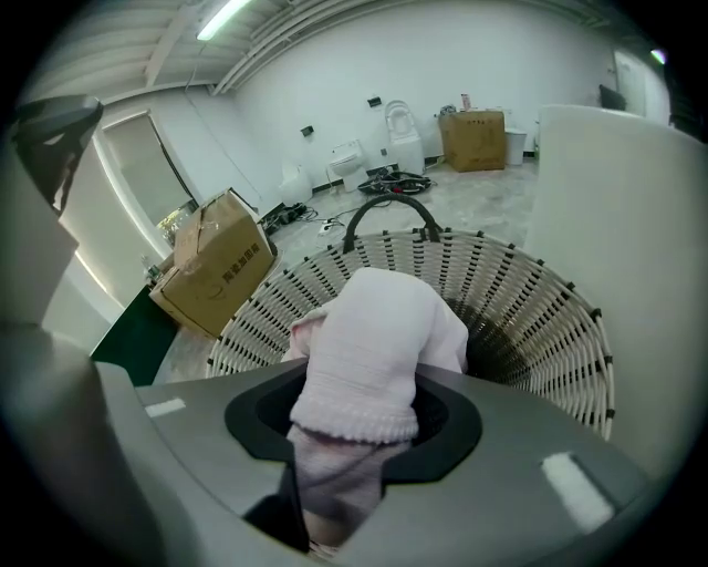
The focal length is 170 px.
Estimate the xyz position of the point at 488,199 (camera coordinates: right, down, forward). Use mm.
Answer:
(959, -551, 944)

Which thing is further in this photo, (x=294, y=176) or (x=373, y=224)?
(x=294, y=176)

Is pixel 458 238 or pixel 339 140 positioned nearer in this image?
pixel 458 238

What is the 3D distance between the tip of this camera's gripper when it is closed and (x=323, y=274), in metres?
0.18

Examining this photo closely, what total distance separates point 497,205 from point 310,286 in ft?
4.21

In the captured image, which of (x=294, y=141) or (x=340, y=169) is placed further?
(x=294, y=141)

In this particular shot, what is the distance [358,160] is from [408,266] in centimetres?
223.0

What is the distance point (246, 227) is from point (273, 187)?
237.6 cm

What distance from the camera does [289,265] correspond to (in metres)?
1.15

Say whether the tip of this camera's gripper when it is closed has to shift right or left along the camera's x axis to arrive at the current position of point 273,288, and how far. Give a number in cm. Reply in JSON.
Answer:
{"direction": "left", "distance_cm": 12.4}

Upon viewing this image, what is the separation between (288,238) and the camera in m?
1.56

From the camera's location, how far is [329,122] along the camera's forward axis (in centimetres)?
195.5

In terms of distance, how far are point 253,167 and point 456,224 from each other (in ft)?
10.44

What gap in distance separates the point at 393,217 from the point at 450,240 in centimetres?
103.0

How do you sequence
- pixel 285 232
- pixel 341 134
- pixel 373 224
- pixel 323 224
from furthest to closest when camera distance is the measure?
pixel 341 134 > pixel 285 232 > pixel 323 224 > pixel 373 224

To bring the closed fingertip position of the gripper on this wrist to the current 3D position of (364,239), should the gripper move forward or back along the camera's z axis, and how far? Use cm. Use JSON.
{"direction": "forward", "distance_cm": 13.9}

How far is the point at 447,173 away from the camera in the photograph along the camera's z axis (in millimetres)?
1547

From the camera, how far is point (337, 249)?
258 mm

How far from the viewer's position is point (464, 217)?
88.3cm

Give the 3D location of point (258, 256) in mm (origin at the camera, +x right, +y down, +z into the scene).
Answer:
(-694, -147, 1101)

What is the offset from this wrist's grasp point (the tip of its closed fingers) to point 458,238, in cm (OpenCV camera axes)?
(14.4, -10.3, 9.0)

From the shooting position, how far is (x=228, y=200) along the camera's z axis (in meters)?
0.89

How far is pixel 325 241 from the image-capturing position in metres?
1.22

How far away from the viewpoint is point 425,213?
195mm

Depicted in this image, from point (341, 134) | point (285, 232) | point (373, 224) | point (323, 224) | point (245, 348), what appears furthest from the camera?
point (341, 134)

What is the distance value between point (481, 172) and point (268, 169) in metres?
3.33

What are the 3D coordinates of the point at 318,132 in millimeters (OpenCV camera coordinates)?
(-569, -2249, 2090)
